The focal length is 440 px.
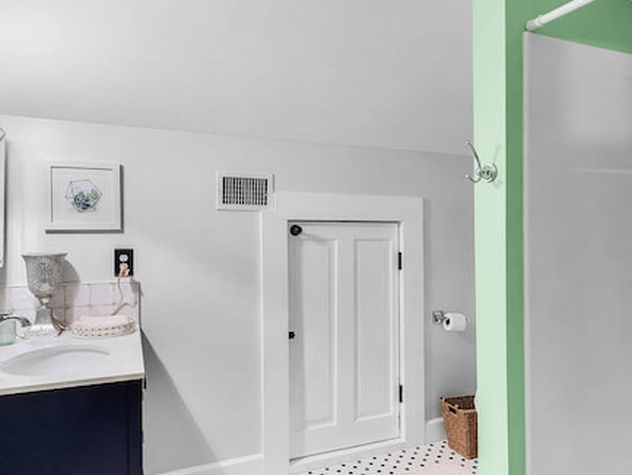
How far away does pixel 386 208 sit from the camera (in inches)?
112

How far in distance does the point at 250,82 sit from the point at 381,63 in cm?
62

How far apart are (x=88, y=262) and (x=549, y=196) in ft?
6.65

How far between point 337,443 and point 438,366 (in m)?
0.85

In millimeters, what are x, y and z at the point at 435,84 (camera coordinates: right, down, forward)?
(609, -781, 2312)

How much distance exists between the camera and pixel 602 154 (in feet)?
4.83

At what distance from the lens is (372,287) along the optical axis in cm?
284

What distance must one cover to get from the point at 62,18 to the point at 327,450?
2590 mm

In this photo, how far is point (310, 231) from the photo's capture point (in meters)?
2.68

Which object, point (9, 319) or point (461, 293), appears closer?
point (9, 319)

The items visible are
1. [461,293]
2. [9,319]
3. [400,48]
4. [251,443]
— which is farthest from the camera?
[461,293]

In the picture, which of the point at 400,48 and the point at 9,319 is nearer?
the point at 9,319

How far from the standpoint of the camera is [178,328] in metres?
2.33

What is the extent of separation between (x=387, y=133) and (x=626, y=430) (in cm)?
184

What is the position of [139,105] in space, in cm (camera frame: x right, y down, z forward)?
(-86, -64, 215)

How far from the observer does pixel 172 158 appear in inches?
92.1

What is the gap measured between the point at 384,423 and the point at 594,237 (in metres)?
1.91

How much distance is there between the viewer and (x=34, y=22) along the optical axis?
1630 mm

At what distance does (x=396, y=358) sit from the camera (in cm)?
289

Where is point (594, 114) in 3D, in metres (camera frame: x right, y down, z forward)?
(0.89, -0.39, 1.46)

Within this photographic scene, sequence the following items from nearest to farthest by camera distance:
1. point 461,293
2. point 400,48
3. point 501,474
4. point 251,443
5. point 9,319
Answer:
point 501,474
point 9,319
point 400,48
point 251,443
point 461,293

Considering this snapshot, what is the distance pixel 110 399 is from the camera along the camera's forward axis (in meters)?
1.34
